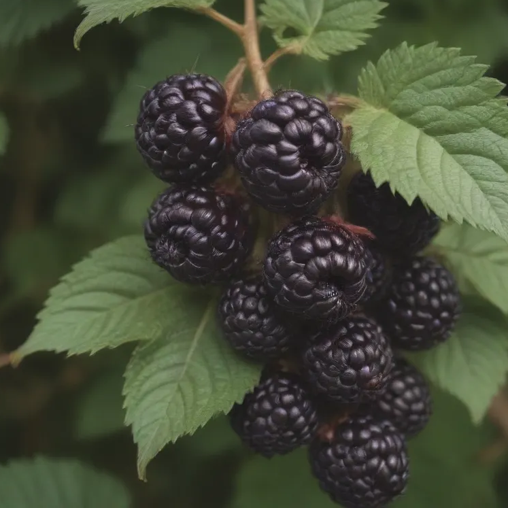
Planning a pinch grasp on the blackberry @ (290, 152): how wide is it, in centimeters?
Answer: roughly 2.0 centimeters
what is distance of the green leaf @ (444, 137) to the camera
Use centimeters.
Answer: roughly 18.8 centimeters
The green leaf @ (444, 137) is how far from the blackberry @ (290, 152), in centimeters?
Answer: roughly 3.4 centimeters
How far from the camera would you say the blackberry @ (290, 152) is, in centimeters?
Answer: roughly 17.3 centimeters
